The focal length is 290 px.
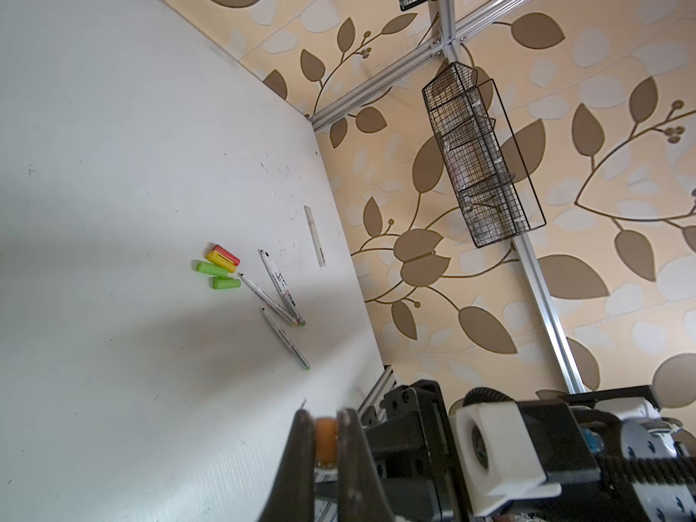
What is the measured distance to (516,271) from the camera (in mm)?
743

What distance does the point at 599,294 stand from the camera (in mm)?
684

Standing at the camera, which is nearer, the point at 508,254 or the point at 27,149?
the point at 27,149

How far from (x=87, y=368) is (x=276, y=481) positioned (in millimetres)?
250

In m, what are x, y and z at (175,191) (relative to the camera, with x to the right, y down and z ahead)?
(-0.214, -0.081, 0.345)

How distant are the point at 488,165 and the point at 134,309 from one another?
0.735 m

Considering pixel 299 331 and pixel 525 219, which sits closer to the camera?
pixel 299 331

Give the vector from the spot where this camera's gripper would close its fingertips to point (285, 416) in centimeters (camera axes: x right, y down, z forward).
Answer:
(-8.2, 15.4, 31.1)

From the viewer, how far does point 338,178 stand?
35.87 inches

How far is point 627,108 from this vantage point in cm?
66.4

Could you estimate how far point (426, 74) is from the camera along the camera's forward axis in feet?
2.668

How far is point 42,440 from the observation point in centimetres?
18.4

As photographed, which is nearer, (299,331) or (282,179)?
(299,331)

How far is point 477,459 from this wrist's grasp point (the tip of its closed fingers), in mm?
99

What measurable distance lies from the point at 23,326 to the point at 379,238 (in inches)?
29.81

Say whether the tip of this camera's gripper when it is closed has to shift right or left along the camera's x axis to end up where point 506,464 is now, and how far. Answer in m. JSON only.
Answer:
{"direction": "right", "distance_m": 0.075}

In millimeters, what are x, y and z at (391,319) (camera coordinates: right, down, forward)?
(124, 158, 858)

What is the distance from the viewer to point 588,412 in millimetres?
214

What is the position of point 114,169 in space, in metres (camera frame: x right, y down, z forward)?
(-0.243, -0.089, 0.283)

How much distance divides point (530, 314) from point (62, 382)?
84.0cm

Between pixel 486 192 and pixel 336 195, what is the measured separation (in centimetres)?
41.8

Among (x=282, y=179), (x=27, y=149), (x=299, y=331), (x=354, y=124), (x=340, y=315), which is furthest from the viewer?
(x=354, y=124)

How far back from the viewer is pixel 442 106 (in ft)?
2.396

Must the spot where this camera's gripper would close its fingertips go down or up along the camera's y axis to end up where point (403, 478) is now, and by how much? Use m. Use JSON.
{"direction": "down", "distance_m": 0.073}

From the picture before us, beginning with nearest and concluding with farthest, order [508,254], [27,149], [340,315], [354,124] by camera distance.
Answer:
[27,149], [340,315], [508,254], [354,124]

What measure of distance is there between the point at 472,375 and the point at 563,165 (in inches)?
20.37

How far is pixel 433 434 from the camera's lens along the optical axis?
0.197 metres
